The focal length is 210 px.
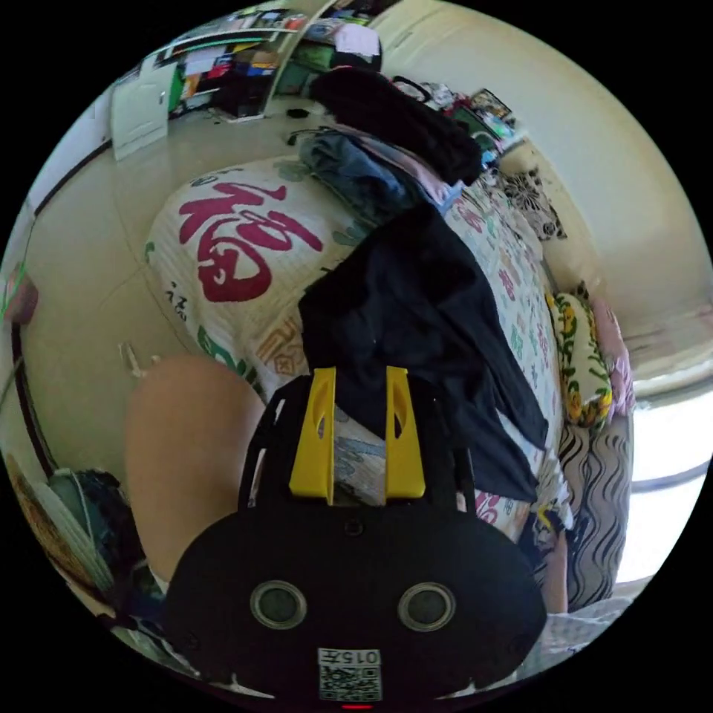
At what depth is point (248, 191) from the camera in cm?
25.4

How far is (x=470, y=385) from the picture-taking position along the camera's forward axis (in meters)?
0.400

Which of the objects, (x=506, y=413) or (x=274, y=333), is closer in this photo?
(x=274, y=333)

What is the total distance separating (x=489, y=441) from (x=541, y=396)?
0.668 metres

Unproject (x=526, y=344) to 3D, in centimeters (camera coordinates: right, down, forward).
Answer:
(70.5, -7.6, 72.7)

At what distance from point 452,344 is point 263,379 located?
0.356 m

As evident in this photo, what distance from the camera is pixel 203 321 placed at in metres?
0.264

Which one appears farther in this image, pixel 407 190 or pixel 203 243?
pixel 407 190

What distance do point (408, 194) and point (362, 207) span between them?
4.60 inches

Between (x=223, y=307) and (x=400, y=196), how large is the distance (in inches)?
12.75

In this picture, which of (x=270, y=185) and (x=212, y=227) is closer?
(x=212, y=227)

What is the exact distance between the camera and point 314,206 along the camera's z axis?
326 millimetres

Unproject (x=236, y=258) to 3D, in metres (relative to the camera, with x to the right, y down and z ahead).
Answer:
(-0.178, -0.150, 0.246)

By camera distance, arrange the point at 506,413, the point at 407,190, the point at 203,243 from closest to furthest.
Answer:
1. the point at 203,243
2. the point at 407,190
3. the point at 506,413

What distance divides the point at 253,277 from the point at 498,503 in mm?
809

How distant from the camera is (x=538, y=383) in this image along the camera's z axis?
757 mm

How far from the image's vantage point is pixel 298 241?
29.9cm

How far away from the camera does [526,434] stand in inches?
22.59

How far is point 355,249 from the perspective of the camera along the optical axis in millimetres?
354

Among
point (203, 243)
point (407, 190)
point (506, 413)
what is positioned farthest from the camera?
point (506, 413)

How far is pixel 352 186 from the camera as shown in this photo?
0.311m

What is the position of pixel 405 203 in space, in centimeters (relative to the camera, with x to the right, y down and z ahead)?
(7.3, -26.0, 27.9)

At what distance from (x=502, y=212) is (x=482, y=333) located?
153.7cm
